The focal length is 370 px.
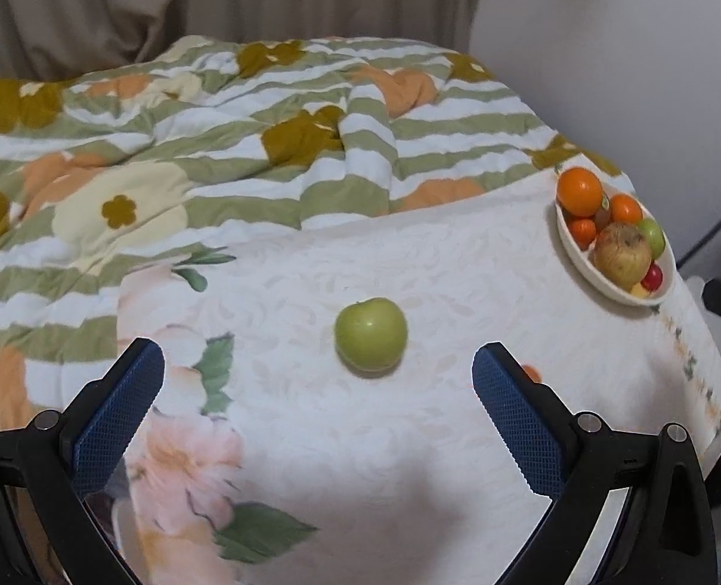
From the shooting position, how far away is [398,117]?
812 mm

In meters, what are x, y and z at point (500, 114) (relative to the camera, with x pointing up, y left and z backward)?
(0.452, -0.385, -0.840)

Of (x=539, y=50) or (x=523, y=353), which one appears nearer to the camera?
(x=523, y=353)

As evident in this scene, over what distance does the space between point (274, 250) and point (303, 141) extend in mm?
413

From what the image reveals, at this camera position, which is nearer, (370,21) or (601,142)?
(601,142)

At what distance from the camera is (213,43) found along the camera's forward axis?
89.5 centimetres

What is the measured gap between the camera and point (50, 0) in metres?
0.515

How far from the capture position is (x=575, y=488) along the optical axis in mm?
55

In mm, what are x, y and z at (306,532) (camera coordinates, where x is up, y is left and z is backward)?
(-171, 32, -217)

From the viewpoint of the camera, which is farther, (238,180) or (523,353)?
(238,180)

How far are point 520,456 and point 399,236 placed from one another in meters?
0.296

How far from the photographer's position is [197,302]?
0.299 metres

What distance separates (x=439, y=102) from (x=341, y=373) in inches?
32.71

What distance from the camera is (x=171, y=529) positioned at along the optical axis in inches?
7.80

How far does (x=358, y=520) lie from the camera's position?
0.226 meters

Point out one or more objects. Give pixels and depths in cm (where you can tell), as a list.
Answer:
- green apple (371,333): 25.6 cm
- small mandarin (531,372)

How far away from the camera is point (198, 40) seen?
896 mm

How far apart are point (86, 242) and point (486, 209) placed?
63.1 cm
